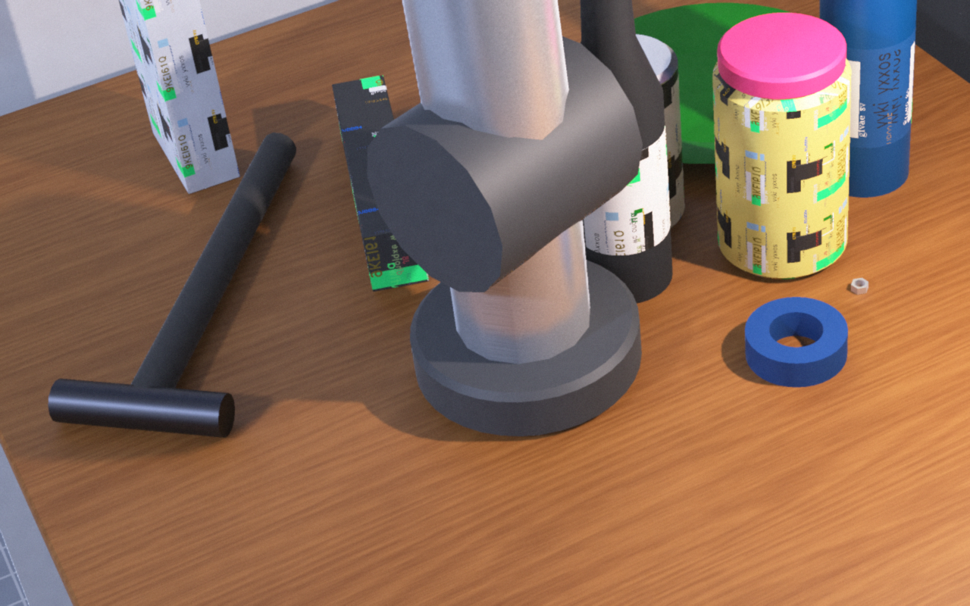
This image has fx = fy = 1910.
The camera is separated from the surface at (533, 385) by 1100 mm.
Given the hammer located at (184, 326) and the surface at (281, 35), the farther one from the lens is the surface at (281, 35).
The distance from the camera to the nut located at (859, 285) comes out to 1192 mm.
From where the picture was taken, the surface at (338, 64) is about 1454 mm away.
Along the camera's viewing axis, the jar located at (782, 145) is 1132 mm out.
